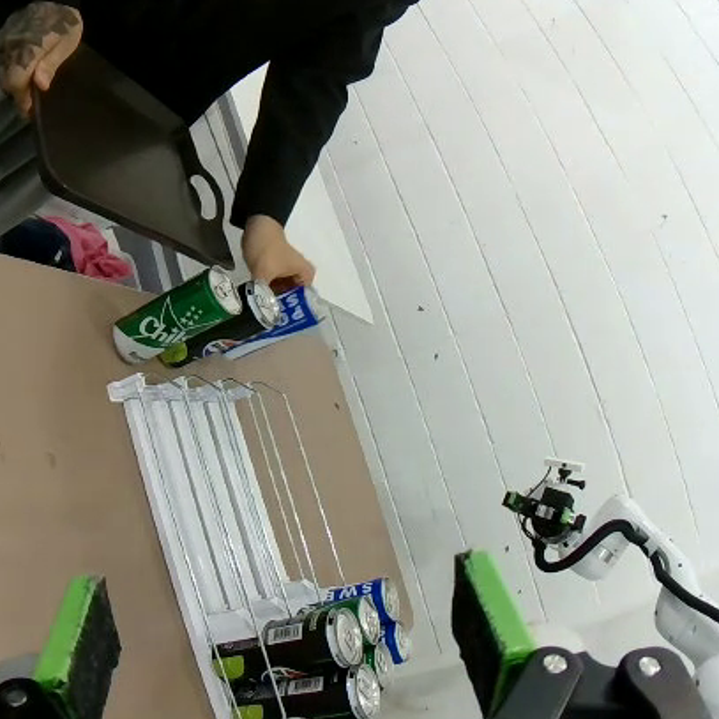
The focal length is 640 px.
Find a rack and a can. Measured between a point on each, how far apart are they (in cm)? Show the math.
Rack: at (219, 449), depth ≈ 72.8 cm
Can: at (207, 299), depth ≈ 58.1 cm
Offset across the image ≈ 15.4 cm
Depth offset = 72.8 - 58.1 = 14.7 cm
Total distance = √(offset across the image² + depth offset²) = √(15.4² + 14.7²) = 21.3 cm
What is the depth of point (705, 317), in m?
1.80
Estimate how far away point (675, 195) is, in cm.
186.3
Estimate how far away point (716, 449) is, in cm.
175.4
